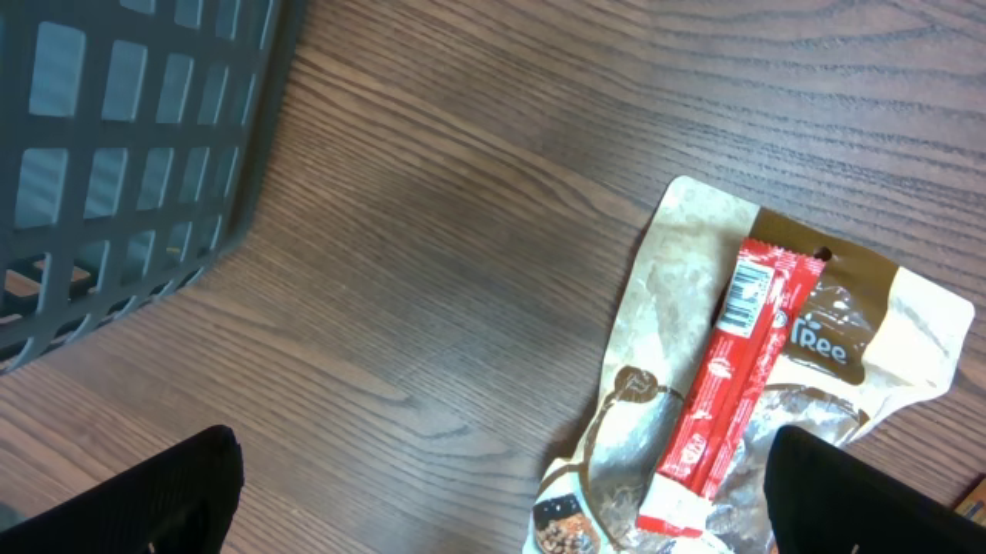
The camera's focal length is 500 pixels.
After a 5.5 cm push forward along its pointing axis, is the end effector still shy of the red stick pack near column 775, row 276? Yes.
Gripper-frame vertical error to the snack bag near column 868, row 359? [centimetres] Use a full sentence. The TCP, moving up or down in the gripper's own frame to center on the snack bag near column 868, row 359, needs to go 6.2 cm down.
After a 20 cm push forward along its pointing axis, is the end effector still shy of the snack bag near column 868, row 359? No.
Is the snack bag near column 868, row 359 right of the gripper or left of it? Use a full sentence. Aligning the TCP with the snack bag near column 868, row 359 requires a shift to the right.
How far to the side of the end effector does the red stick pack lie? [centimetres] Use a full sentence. Centering the tool tip on the red stick pack calls for a sideways translation of 12.2 cm right.
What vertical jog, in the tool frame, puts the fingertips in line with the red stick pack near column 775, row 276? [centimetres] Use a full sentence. The up/down offset of the red stick pack near column 775, row 276 from the tool axis, in the gripper frame, is 2.2 cm down.
